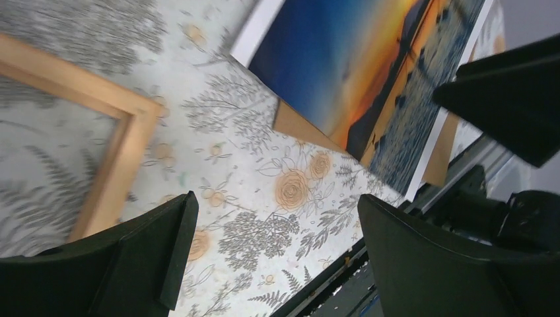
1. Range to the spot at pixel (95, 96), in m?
Depth: 0.173 m.
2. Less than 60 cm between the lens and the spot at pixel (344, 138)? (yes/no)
yes
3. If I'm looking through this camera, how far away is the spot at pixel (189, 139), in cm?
Estimated at 22.6 cm.
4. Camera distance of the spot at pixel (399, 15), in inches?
Close to 13.1 in.
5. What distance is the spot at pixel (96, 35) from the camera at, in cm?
About 18.6 cm.
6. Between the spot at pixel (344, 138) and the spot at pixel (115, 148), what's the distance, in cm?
I get 21.5 cm.
